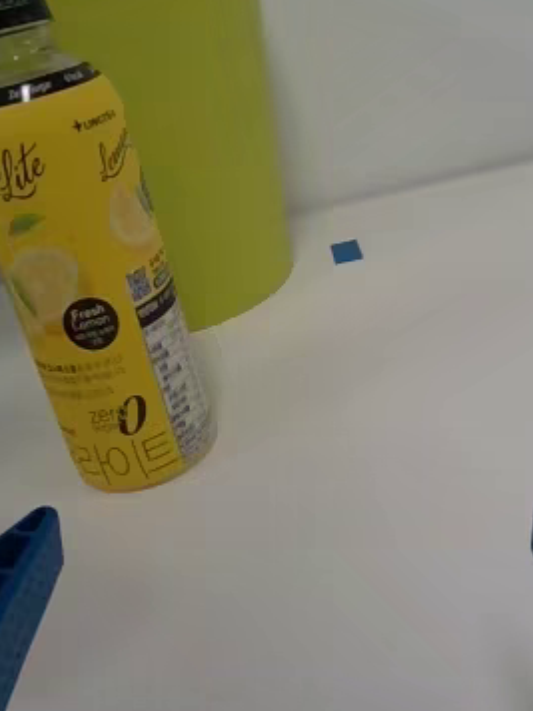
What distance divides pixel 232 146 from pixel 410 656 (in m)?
0.291

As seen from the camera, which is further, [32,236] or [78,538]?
[78,538]

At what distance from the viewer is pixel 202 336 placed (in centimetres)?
45.9

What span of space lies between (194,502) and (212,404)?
74 mm

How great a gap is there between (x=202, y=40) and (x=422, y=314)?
0.185 m

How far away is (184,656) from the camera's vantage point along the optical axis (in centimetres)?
25.4

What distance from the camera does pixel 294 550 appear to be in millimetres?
284

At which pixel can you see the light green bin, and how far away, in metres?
(162, 76), 0.393 metres

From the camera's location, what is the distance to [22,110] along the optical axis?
0.261 meters

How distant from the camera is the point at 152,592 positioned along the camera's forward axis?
283 mm

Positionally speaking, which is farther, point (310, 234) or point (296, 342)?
point (310, 234)

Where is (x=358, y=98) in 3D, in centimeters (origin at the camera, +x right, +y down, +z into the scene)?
(7.0, -19.7, 58.4)

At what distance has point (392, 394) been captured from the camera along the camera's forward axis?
35.9 cm

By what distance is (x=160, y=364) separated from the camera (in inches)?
12.40

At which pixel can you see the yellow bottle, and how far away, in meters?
(78,254), 0.284 meters

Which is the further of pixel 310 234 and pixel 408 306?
pixel 310 234

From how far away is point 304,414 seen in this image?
0.361 metres

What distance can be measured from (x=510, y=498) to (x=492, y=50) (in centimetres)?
41.7

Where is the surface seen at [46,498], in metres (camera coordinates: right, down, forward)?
(-0.094, 0.061, 0.347)
